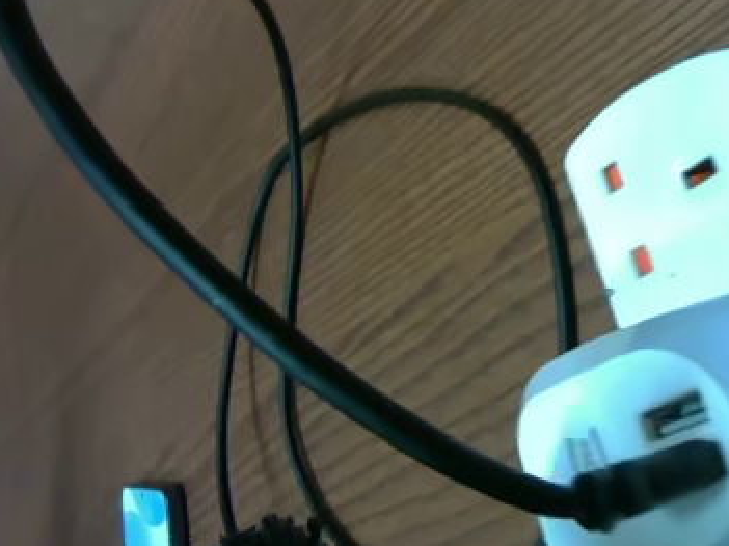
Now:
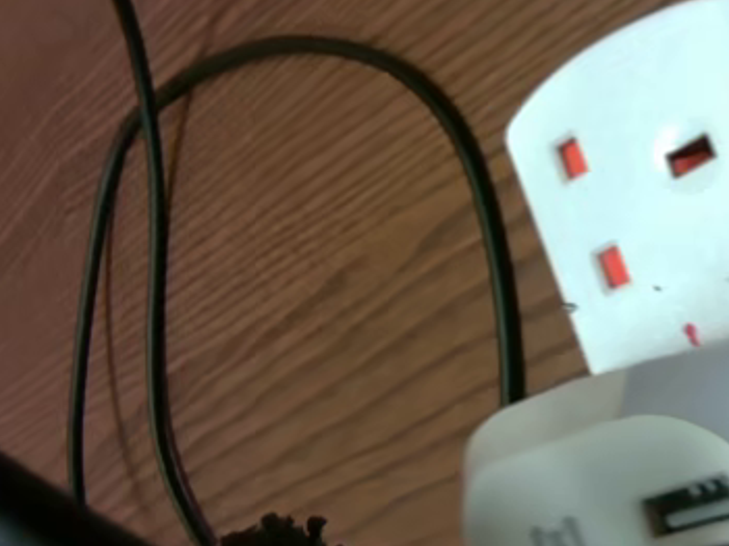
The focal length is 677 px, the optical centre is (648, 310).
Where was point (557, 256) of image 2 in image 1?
[600, 252]
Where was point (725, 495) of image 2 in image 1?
[701, 409]
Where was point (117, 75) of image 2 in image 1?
[271, 122]
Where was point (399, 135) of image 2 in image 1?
[487, 165]
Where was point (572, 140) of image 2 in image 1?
[613, 163]
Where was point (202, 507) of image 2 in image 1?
[317, 476]
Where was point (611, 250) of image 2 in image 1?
[641, 247]
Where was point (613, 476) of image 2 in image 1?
[623, 396]
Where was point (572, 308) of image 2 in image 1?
[610, 292]
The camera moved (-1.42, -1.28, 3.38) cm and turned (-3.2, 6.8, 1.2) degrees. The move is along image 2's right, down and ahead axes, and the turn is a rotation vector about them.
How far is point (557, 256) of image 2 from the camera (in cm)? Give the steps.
In image 1: (600, 252)
Lens distortion: small
Without the rotation = (600, 252) rotated by (3.2, -6.8, -1.2) degrees = (516, 214)
Shift in y = 214 - 256 = -42 px
Pixels from centre = 214 - 310 = -96 px
Depth = (focal length * move down - pixels from centre * move ahead) / shift = (677 * (-1.28) - (-96) * 3.38) / (-42) = (-866.56 - (-324.48)) / (-42) = -542.08 / (-42) = 12.9 cm
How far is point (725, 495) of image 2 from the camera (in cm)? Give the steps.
In image 1: (701, 409)
Lens distortion: small
Without the rotation = (701, 409) rotated by (3.2, -6.8, -1.2) degrees = (622, 370)
Shift in y = 370 - 495 = -125 px
Pixels from centre = 370 - 310 = 60 px
Depth = (focal length * move down - pixels from centre * move ahead) / shift = (677 * (-1.28) - 60 * 3.38) / (-125) = (-866.56 - 202.8) / (-125) = -1069.36 / (-125) = 8.6 cm
